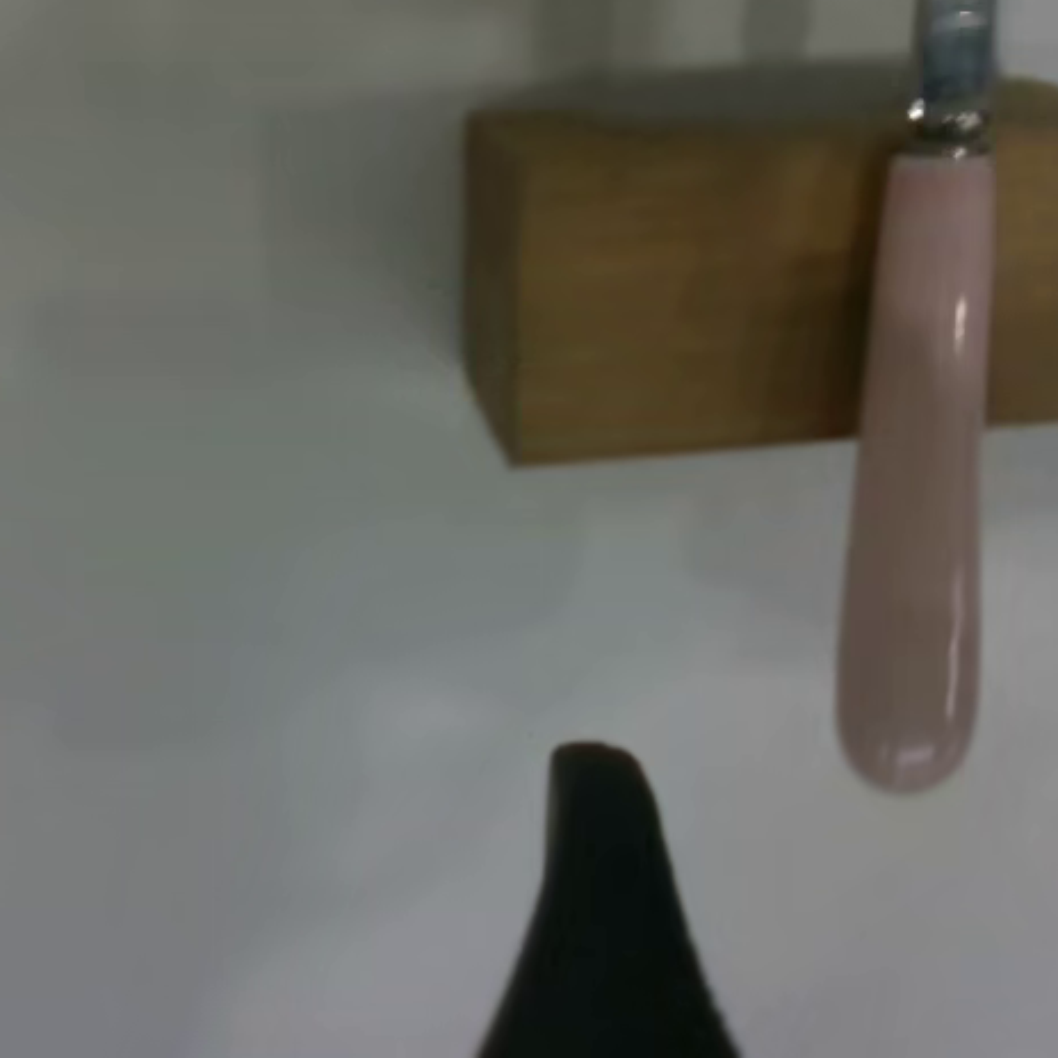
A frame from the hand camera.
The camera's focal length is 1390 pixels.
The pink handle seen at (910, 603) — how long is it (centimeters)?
6.0
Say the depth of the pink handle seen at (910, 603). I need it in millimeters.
132
